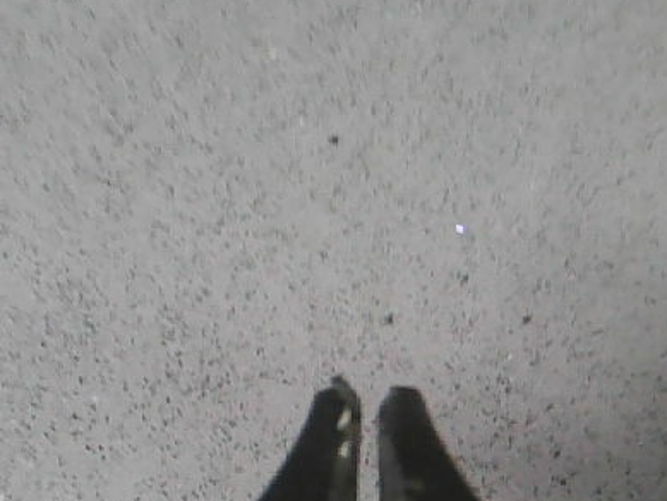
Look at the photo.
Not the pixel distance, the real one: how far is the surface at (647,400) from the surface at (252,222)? 7.4 in
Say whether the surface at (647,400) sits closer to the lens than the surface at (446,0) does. yes
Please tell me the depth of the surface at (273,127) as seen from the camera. 16.0 in
